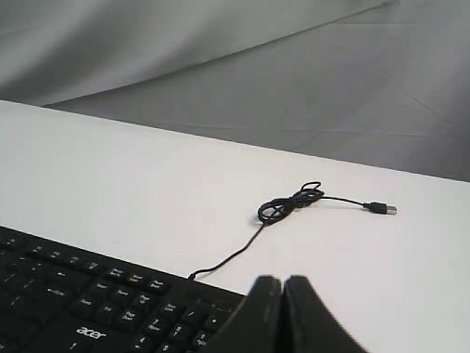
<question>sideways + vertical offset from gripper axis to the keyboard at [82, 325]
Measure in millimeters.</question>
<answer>To center the keyboard at [82, 325] on the tool axis, the gripper moves 139 millimeters to the left and 124 millimeters down.</answer>
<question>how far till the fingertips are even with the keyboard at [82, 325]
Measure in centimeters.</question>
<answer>To be level with the keyboard at [82, 325], the gripper must still advance 18.2 centimeters.</answer>
